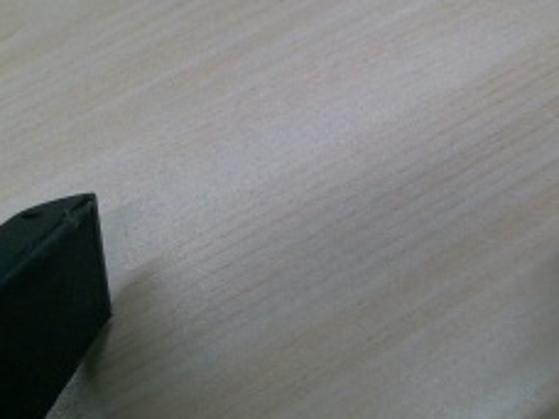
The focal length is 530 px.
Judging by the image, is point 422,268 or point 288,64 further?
point 288,64

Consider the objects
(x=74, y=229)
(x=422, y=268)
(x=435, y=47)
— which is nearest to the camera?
(x=74, y=229)

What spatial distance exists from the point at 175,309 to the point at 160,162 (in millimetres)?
31

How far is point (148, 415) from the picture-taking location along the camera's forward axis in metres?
0.093

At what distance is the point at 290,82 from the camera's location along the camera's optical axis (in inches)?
4.67

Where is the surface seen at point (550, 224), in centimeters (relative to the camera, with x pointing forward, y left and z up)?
(10.0, -5.3, -0.3)

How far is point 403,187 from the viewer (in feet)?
0.347

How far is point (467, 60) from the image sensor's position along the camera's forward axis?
0.386 ft

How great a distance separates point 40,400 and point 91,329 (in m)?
0.016

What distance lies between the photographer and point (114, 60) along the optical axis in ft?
0.410

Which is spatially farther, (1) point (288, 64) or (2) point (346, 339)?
(1) point (288, 64)

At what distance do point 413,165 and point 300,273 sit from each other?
1.27 inches

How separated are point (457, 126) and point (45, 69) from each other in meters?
0.094

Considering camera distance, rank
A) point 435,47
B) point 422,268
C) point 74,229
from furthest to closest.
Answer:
point 435,47, point 422,268, point 74,229

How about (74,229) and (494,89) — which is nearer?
(74,229)

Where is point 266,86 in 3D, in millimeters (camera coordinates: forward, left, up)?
(119, 3, 27)

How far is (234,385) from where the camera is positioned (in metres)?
0.093

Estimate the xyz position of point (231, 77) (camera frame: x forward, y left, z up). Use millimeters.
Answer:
(121, 11, 30)

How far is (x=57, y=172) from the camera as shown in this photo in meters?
0.113

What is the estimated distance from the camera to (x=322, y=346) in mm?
95

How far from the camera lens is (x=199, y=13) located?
12.9 centimetres

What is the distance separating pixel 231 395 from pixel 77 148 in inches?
2.41
